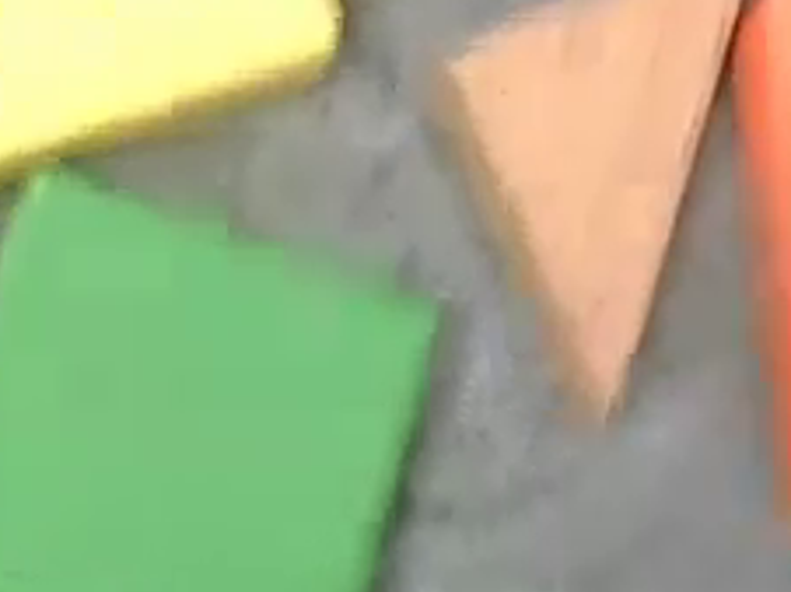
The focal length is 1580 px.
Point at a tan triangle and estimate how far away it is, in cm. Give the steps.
Location: (596, 159)
Opposite edges: (437, 105), (688, 181)
Apparent span = √((688 - 437)² + (181 - 105)²) = 262 px
Physical span ≈ 2.5 cm
Distance from the camera = focal length × physical span / apparent span = 1580 × 2.5 / 262 = 15.1 cm
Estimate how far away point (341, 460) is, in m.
0.13
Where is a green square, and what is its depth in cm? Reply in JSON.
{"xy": [173, 443], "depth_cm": 12.6}
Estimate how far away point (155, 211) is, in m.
0.13
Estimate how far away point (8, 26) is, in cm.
12.7
